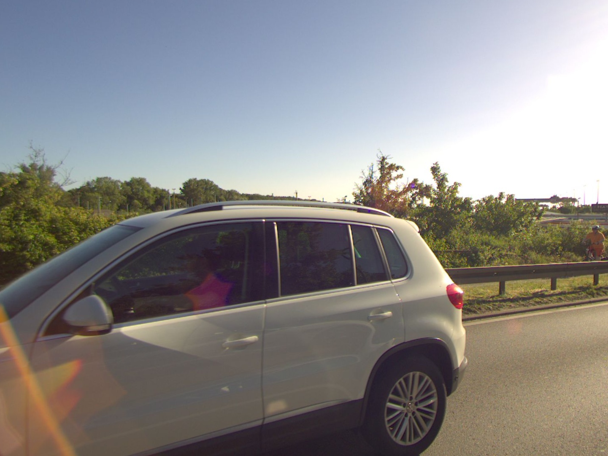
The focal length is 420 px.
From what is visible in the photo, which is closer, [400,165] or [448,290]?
[448,290]

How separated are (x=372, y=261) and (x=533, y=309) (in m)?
6.55

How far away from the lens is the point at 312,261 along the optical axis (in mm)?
2895

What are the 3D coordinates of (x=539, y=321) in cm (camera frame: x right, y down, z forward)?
(397, 150, 679)

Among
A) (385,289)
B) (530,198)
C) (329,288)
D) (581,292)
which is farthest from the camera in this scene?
(530,198)

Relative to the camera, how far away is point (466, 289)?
10.1 feet

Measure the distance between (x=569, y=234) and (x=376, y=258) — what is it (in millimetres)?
19656

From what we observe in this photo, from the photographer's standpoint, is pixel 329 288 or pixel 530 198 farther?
pixel 530 198

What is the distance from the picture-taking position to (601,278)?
38.8ft

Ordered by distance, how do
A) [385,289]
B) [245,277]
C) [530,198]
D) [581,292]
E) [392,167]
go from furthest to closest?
[530,198]
[392,167]
[581,292]
[385,289]
[245,277]

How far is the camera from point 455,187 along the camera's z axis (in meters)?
17.6

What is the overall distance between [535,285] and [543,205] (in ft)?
44.5

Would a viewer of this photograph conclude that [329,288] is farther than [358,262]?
No

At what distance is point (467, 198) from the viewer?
17803 millimetres

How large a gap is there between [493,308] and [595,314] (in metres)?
5.85

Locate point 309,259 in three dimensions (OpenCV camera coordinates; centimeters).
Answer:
(5, 21, 293)

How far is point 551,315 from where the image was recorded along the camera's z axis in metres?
7.32

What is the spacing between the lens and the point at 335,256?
9.75 ft

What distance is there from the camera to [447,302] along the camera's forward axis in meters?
2.92

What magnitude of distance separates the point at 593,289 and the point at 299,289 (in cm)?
989

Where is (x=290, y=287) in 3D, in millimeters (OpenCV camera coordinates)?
(-79, 381, 2756)

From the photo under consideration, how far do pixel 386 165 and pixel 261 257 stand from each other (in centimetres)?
1425

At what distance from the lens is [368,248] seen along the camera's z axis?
2.92m
